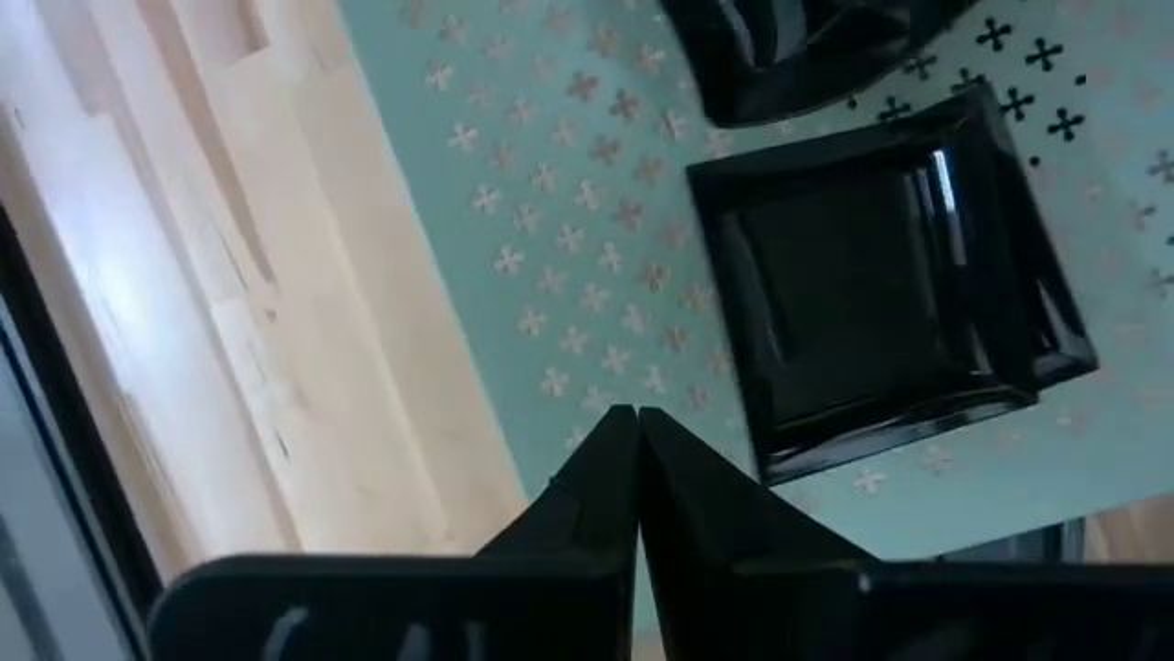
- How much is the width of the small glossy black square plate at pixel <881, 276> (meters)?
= 0.072
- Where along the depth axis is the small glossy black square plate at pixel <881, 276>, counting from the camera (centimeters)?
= 13.6
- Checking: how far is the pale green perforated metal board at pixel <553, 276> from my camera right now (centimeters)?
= 14.6
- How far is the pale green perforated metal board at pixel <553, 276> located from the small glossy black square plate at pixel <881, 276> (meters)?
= 0.077
